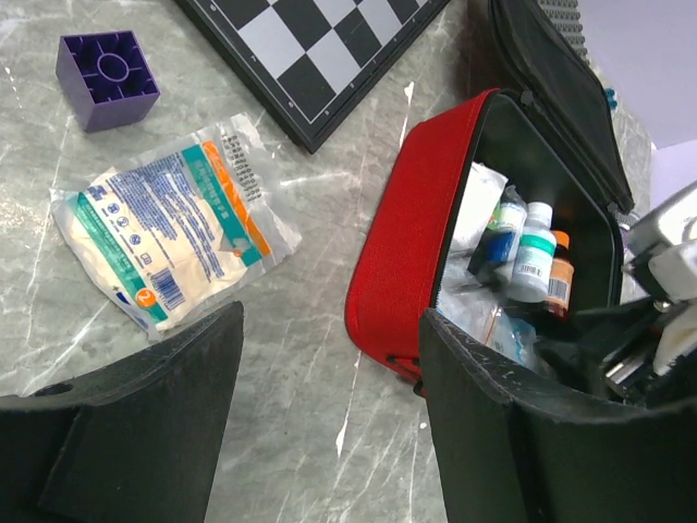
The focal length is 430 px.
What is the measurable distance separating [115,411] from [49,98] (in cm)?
21.8

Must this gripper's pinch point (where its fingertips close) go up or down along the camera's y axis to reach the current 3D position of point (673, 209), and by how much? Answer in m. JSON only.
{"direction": "up", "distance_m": 0.040}

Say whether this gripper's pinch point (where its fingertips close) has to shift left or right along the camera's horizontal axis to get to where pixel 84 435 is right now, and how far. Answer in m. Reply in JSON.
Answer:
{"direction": "left", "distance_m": 0.031}

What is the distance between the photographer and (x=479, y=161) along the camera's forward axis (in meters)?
0.41

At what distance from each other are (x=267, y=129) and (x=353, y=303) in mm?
138

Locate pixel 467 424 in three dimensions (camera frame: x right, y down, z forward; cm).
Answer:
(2.5, 3.3, 8.8)

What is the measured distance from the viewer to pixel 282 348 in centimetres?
28.8

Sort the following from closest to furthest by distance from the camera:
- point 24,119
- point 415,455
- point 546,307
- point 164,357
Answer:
point 164,357 → point 24,119 → point 415,455 → point 546,307

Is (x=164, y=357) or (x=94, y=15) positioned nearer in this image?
(x=164, y=357)

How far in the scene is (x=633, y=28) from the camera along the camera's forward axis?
596 mm

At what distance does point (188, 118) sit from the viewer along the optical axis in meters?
0.26

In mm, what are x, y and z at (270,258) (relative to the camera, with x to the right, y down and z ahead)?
(-50, -4, 277)

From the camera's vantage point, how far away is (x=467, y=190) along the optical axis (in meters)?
0.37

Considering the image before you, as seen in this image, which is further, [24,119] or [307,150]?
[307,150]

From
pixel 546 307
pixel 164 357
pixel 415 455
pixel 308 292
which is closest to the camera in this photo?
pixel 164 357

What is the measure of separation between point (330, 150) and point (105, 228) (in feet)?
0.55

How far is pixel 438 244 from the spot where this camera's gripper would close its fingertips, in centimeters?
14.0

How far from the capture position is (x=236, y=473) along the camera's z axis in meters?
0.26

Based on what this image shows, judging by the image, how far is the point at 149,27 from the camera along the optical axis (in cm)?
25.0

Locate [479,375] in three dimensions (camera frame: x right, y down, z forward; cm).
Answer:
(2.7, 2.3, 8.6)

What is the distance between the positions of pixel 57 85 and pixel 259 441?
0.23m

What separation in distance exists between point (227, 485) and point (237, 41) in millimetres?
273

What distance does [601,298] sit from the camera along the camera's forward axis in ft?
1.40

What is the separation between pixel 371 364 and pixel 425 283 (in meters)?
0.10

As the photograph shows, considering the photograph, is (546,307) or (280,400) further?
(546,307)

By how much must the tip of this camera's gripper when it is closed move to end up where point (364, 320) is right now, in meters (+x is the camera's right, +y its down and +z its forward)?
(0.018, 0.023, 0.156)

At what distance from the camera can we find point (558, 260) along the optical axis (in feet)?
1.44
